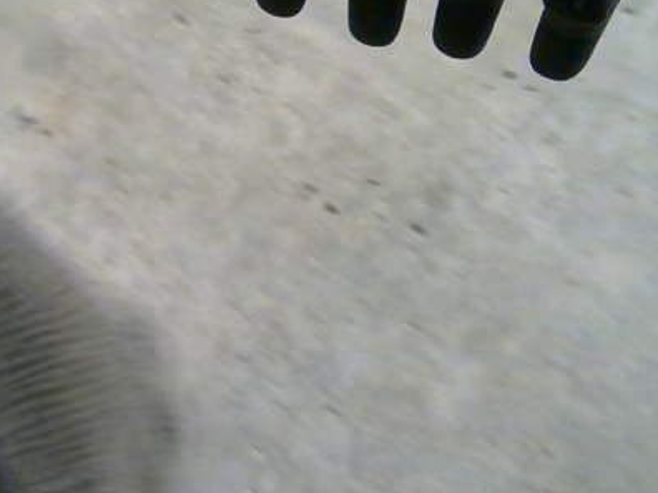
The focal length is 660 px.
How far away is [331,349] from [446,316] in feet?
0.325

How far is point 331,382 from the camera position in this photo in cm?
54.8

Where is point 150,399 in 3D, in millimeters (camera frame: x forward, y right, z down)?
(524, -148, 127)

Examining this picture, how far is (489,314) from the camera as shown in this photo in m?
0.561

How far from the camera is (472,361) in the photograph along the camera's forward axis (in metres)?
0.562

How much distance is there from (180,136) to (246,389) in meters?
0.214

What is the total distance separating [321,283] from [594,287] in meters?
0.229

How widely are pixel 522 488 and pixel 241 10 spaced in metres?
0.464

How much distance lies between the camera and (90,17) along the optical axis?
0.503m

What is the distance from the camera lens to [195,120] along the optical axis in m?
0.519

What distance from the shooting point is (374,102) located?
1.764 feet

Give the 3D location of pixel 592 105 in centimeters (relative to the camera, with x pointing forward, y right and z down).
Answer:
(56.2, 21.1, -11.4)

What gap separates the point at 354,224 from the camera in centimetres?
54.2

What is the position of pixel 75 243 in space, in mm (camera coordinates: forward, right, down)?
(511, -205, -3)

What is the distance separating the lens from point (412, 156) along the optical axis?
54.5cm

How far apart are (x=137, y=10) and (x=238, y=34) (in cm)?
8.1

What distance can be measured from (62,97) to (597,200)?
44.2cm

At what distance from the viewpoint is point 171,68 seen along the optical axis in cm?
51.4
